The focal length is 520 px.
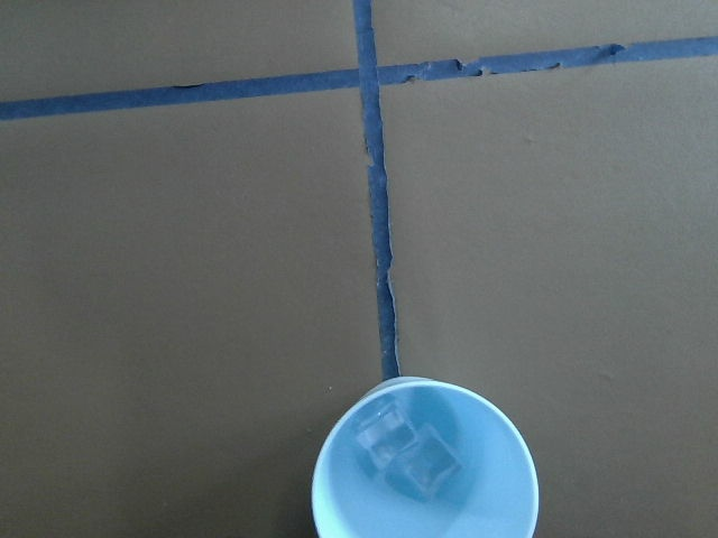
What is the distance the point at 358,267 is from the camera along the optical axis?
0.266m

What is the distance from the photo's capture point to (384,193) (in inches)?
10.54

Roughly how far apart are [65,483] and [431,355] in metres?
0.197

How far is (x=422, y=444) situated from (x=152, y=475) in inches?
5.41

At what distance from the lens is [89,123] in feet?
0.903

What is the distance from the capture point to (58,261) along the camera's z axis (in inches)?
10.68

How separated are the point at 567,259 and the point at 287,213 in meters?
0.144

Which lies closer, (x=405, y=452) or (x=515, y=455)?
(x=515, y=455)

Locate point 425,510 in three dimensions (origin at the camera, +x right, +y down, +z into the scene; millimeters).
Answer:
(29, 109, 232)

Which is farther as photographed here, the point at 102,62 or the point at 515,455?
the point at 102,62

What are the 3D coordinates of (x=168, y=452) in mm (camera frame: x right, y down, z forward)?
(-97, 94, 263)

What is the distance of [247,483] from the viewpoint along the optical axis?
26.0 cm

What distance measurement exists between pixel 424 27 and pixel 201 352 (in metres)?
0.205

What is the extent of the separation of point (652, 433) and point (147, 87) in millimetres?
313

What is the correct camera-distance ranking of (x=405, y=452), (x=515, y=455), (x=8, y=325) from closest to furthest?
(x=515, y=455), (x=405, y=452), (x=8, y=325)

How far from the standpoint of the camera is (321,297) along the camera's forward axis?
0.265 metres

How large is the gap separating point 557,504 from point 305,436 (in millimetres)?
128

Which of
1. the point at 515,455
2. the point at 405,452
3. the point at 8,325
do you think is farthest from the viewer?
the point at 8,325

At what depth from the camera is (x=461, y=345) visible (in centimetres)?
26.2

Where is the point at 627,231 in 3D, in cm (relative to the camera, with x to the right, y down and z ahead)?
(13.5, -1.8, 26.3)

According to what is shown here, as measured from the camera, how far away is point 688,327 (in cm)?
25.9

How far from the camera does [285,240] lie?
26.8 centimetres

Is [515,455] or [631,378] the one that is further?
[631,378]
